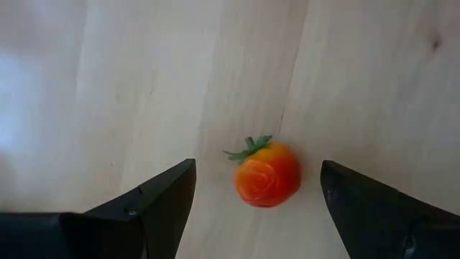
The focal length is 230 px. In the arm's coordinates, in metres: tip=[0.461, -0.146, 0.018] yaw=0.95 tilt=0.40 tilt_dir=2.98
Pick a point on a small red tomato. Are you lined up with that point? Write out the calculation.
Small red tomato: at (267, 176)
Where the gripper would land: (253, 172)
Offset right in the picture ≈ 0.007 m
Offset up in the picture ≈ -0.001 m
Picture right, in the arm's axes = (cos(yaw), sin(yaw)) = (cos(0.95), sin(0.95)) = (0.582, 0.813)
Picture up, in the arm's axes = (-sin(yaw), cos(yaw)) = (-0.813, 0.582)
Move = offset right × picture right + offset up × picture up = 0.007 × (0.582, 0.813) + (-0.001) × (-0.813, 0.582) = (0.005, 0.005) m
Target = tip + move = (0.461, -0.146) + (0.005, 0.005) = (0.466, -0.141) m
Distance to move = √(0.005² + 0.005²) = 0.007 m
Lined up (within 0.02 m)? 0.007 < 0.02, so yes
